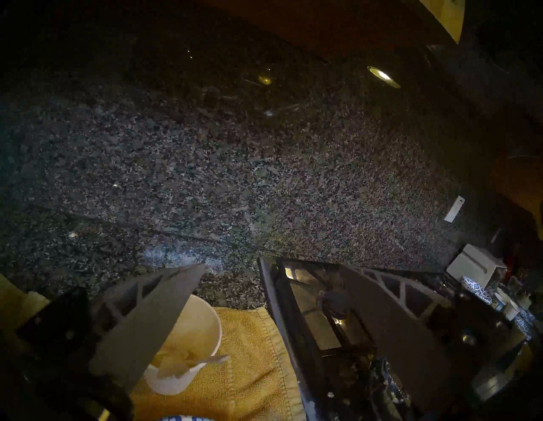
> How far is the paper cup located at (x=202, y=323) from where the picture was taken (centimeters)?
Approx. 21.7 centimeters
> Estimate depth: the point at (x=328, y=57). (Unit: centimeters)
Approx. 35.3 centimeters
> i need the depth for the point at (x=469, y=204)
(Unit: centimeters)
Approx. 74.7 centimeters
